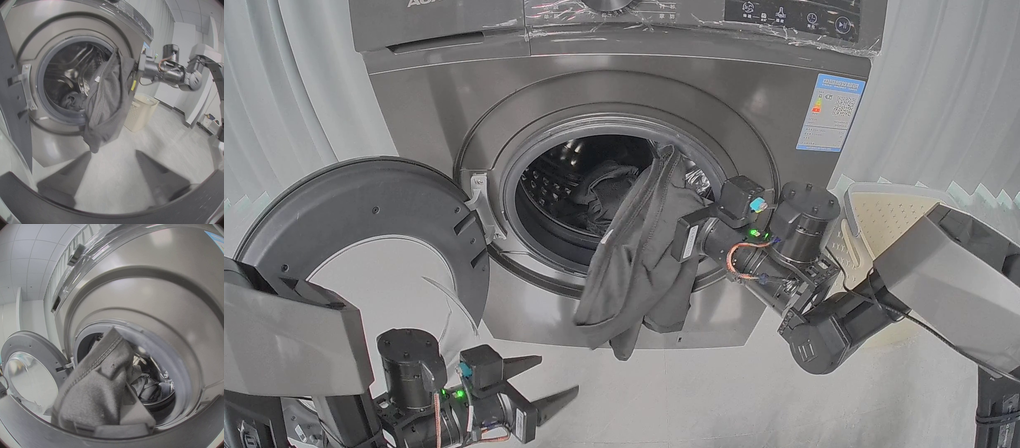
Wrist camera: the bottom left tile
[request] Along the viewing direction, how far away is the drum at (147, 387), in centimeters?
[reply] 25.9
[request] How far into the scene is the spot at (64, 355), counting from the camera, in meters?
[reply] 0.284
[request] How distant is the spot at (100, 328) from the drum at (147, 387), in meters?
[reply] 0.313
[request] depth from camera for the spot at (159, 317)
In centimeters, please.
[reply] 7.3
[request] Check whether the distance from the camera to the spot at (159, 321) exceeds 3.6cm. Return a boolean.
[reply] True
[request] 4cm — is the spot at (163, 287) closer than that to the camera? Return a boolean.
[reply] False
